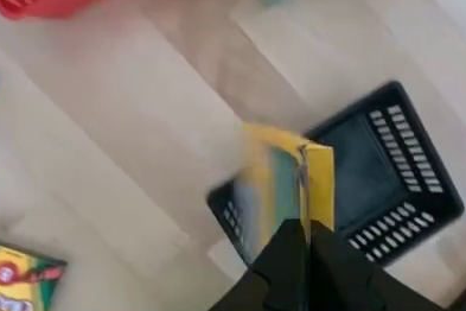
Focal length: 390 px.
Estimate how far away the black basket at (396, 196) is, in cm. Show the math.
Actual size: about 11.9 cm
Opposite edges: (343, 111), (414, 245)
Size in the image = sqrt((414 - 343)^2 + (245 - 111)^2) = 152 px
Depth = focal length * actual size / size in the image = 390 * 11.9 / 152 = 30.5 cm
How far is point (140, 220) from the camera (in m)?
0.30
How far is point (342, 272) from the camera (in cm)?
7.4
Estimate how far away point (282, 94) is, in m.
0.31
